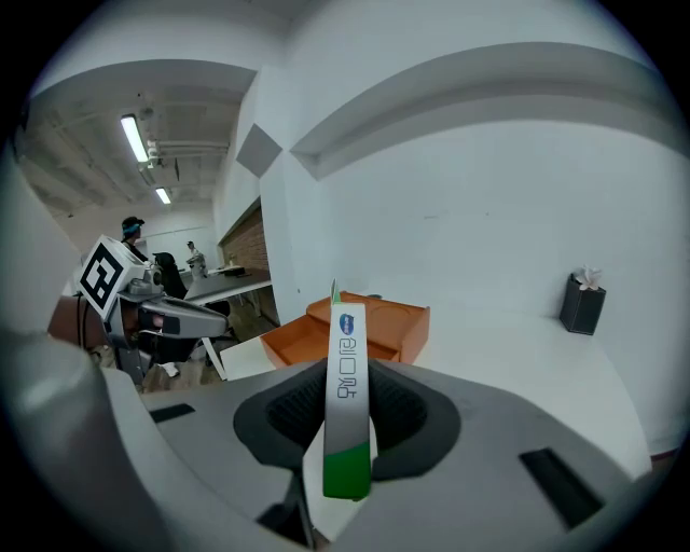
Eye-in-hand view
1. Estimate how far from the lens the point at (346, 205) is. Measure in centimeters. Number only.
81.0
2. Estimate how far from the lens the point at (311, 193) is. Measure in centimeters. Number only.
91.2
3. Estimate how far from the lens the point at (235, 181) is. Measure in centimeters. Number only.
193.5
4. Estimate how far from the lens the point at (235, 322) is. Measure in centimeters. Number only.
251.9
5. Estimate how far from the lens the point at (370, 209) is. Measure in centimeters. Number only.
72.0
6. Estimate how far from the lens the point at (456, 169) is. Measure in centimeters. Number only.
43.9
